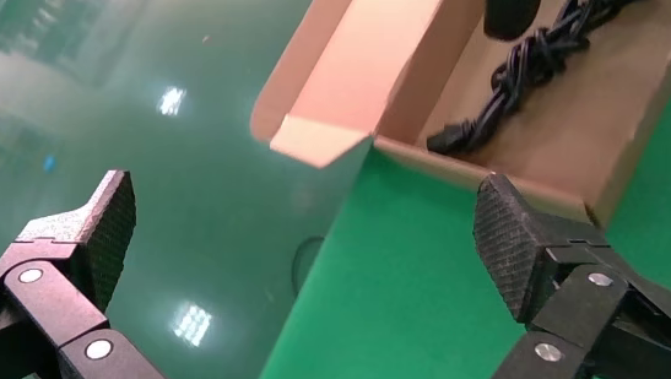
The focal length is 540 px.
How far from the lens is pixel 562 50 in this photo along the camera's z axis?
0.426 m

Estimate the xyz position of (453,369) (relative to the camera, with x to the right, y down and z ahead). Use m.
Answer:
(0.084, 0.131, 0.408)

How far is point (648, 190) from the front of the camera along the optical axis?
37.9cm

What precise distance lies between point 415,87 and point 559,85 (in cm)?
11.2

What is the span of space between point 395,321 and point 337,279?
69mm

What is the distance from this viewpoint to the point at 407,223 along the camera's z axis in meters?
0.469

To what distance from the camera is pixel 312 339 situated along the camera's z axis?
483 mm

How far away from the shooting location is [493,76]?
0.460m

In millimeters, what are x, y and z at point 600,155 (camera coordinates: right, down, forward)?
(186, -25, 401)

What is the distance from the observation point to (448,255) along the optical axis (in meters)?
0.440

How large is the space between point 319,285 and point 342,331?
0.050 meters

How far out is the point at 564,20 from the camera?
428 mm

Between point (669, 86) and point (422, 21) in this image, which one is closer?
point (669, 86)

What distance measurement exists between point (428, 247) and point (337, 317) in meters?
0.101

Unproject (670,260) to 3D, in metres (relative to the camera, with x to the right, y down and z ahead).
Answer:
(0.207, 0.044, 0.361)

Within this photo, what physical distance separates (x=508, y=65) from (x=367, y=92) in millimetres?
133

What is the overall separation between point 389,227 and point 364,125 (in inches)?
3.89

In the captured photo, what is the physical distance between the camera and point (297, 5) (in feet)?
5.921

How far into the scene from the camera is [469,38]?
49.3 centimetres

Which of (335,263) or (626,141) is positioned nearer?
(626,141)

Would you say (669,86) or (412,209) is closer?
(669,86)
